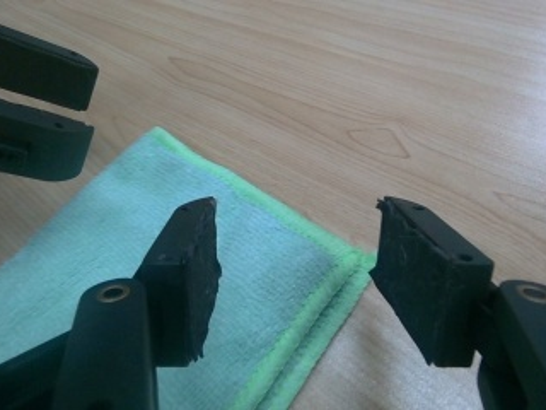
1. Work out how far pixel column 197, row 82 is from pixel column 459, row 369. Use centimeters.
18.7 centimeters
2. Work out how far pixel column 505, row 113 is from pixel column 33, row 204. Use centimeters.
23.1 centimeters
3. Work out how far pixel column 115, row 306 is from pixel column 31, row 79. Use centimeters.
13.9 centimeters
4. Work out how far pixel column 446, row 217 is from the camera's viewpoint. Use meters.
0.150 meters
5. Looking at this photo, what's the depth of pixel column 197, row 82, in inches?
8.4 inches
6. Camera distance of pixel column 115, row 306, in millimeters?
62 millimeters
